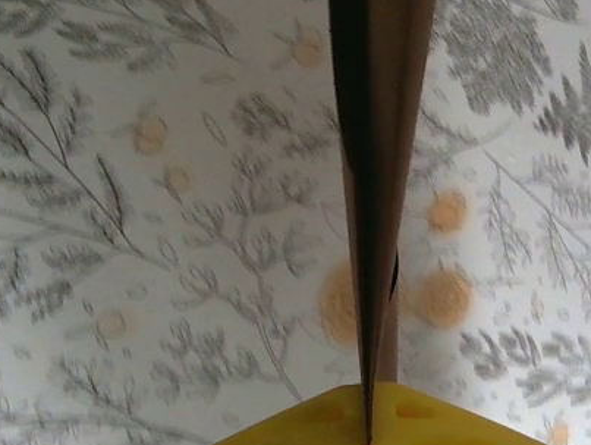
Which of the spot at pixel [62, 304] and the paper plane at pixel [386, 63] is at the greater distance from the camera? the spot at pixel [62, 304]
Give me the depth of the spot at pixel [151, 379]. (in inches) 8.5 inches
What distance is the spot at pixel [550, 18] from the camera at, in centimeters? 26.4 centimeters
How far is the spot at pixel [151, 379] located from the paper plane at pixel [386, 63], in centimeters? 18.3 centimeters
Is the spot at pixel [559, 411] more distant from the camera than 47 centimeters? no
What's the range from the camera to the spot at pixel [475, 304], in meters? 0.260 meters
